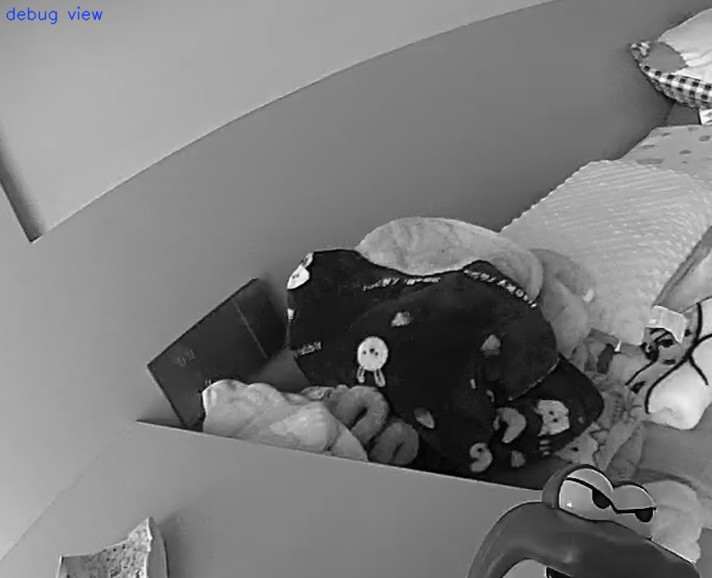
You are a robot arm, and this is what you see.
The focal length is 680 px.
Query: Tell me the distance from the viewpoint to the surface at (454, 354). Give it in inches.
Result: 22.8 in
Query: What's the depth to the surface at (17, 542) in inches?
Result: 22.6 in
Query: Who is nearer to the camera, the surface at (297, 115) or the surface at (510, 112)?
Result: the surface at (297, 115)
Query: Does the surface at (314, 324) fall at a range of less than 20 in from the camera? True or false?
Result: false
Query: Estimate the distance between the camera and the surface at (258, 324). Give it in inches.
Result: 31.1 in
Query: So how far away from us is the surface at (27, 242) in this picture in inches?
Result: 24.1 in
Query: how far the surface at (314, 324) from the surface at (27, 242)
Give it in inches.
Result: 12.5 in
